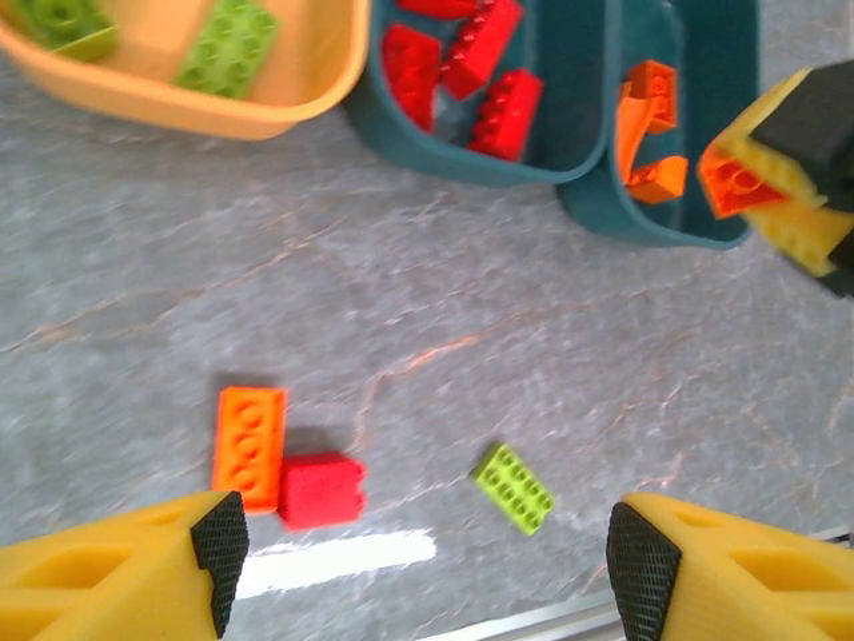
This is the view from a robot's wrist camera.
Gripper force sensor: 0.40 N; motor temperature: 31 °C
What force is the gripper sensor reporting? The gripper force sensor reads 0.40 N.
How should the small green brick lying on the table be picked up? Grip it gently across its two long sides so it doesn't twist or slip.
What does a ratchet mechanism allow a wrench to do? Turn a fastener in one direction without being repositioned
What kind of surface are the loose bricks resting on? They are on a grey, marble-look surface with pale and rusty veins.
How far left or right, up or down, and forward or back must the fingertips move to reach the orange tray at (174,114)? Left 116 mm, up 54 mm, forward 184 mm.
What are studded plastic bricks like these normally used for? Building toy models
